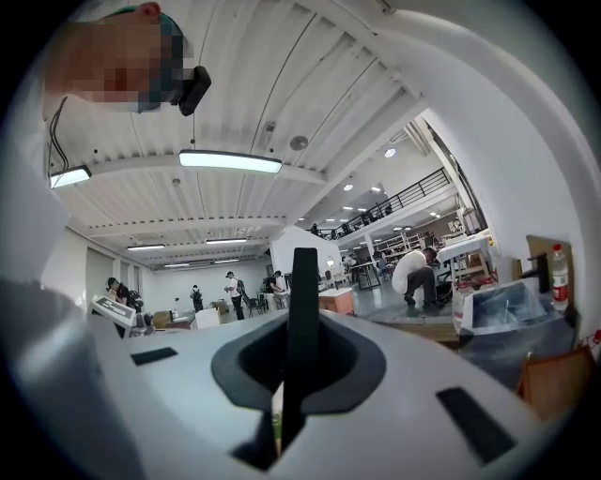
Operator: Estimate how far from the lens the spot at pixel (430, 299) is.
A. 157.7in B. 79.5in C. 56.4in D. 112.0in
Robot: C.
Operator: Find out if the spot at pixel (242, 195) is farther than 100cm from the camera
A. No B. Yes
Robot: B.
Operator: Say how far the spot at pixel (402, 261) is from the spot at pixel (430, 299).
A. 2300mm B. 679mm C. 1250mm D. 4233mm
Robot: B.
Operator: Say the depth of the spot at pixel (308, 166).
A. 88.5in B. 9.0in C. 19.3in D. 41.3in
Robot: A.
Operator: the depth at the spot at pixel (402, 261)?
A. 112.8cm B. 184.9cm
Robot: B.
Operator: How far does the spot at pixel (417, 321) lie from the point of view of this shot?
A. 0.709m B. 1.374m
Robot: B.
